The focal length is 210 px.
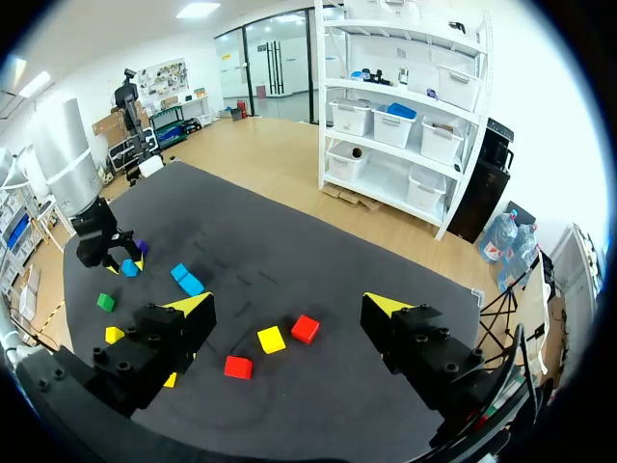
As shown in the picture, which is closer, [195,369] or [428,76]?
[195,369]

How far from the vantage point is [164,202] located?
1.819 feet

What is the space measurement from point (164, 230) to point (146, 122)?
109.18 inches

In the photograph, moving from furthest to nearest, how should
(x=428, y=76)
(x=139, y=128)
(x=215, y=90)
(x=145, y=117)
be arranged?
(x=215, y=90) > (x=145, y=117) > (x=139, y=128) > (x=428, y=76)

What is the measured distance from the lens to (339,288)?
1.104ft

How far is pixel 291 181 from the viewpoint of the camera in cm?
189.8

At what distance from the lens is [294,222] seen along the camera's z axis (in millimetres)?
462

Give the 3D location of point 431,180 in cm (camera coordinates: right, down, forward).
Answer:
(99.6, -32.2, 123.3)

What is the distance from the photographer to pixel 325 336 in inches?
10.91

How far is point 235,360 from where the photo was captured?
0.225 metres

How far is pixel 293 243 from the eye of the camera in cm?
41.8

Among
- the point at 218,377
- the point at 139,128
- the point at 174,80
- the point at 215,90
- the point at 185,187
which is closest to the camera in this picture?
the point at 218,377

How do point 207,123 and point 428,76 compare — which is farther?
point 207,123

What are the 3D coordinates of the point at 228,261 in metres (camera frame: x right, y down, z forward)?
(-0.133, 0.074, 0.389)

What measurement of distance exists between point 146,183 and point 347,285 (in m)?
0.814

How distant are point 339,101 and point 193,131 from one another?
3.136m

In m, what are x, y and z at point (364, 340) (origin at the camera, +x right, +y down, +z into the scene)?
(0.107, 0.179, 0.264)

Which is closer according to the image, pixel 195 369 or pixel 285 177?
pixel 195 369

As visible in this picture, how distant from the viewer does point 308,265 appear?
376 millimetres

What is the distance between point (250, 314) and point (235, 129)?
3499 mm

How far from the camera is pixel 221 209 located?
0.511m

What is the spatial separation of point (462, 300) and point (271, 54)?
12.780ft

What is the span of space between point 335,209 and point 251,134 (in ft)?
6.891
